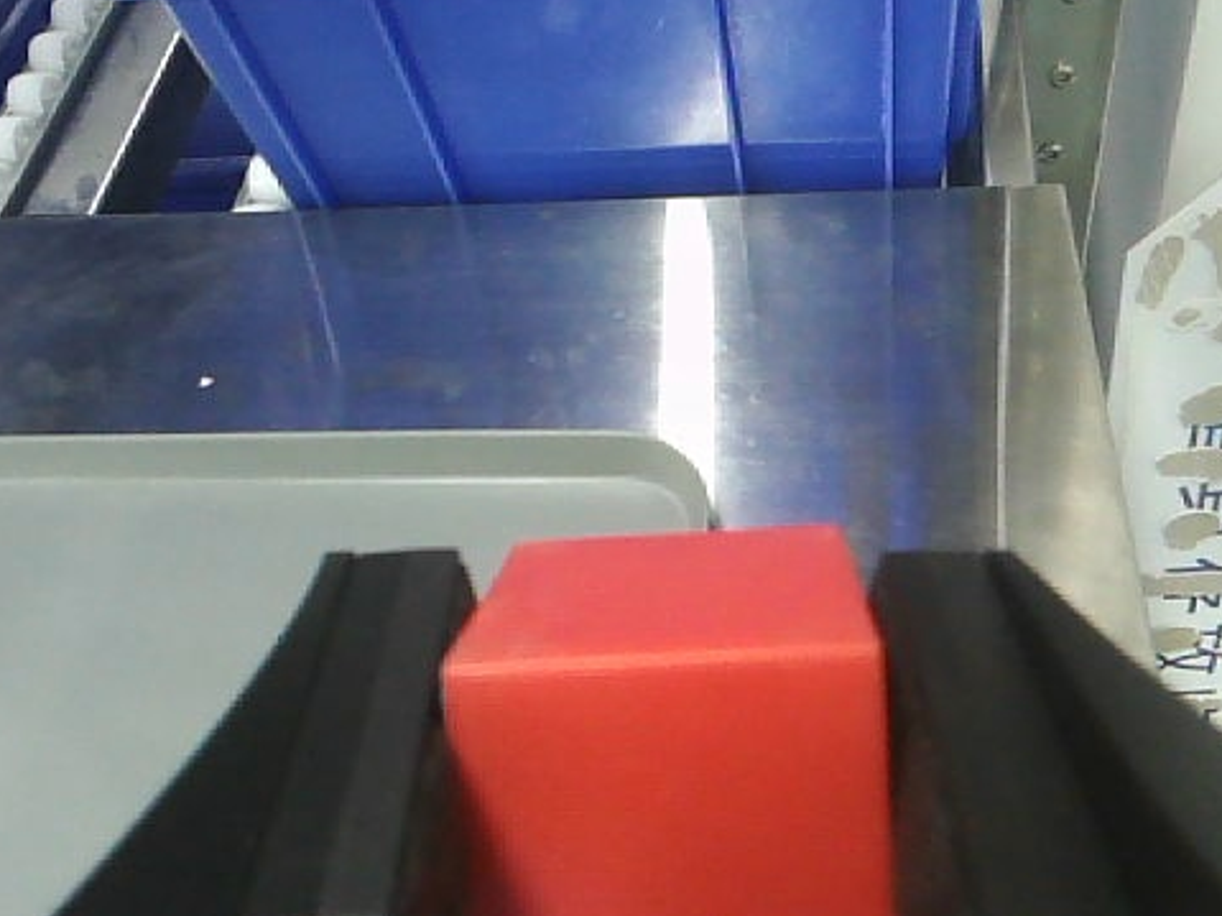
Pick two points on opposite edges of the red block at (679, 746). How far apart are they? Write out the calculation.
Real span ≈ 3.4 cm
Edges: (458, 756), (886, 738)
Apparent span = √((886 - 458)² + (756 - 738)²) = 428 px
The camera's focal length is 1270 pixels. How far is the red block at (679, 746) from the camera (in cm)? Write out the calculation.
Depth = focal length × real span / apparent span = 1270 × 3.4 / 428 = 10.1 cm
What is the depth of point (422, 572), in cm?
11.3
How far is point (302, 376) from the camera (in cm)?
51.7
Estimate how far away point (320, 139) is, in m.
0.580
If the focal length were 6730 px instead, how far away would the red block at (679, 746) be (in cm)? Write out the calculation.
Depth = focal length × real span / apparent span = 6730 × 3.4 / 428 = 53.5 cm
